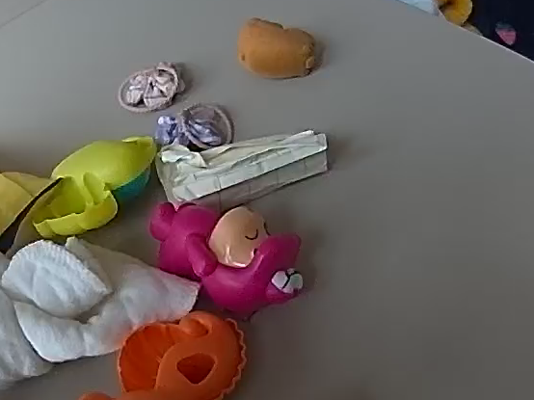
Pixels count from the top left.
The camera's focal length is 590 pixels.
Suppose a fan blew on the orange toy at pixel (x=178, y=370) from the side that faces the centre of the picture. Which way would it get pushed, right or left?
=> left
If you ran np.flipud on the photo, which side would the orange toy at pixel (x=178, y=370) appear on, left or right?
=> left
